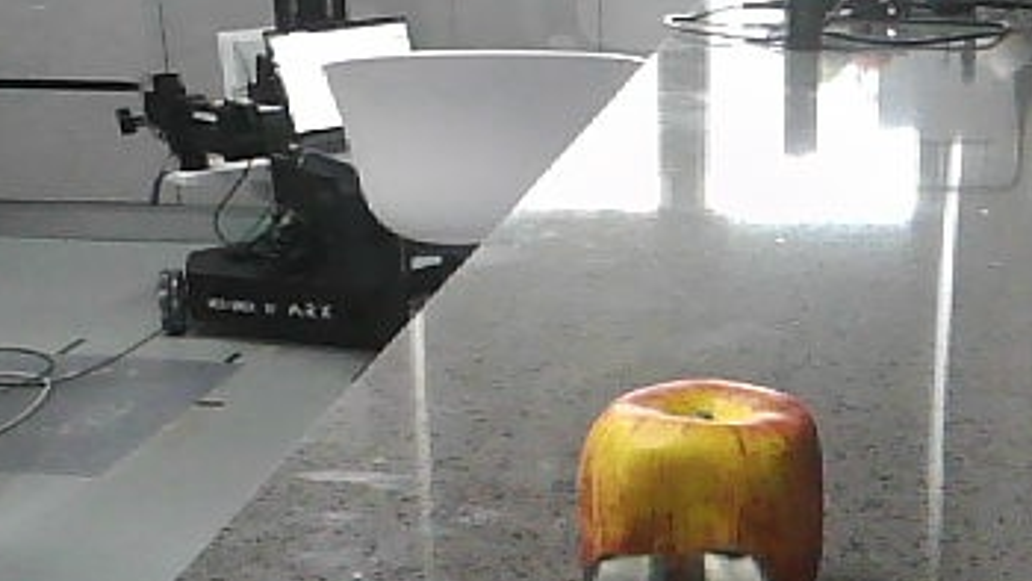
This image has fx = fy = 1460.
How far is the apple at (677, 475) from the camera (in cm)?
38.0
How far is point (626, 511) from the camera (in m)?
0.36
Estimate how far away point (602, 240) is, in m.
0.81
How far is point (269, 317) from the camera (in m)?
3.41
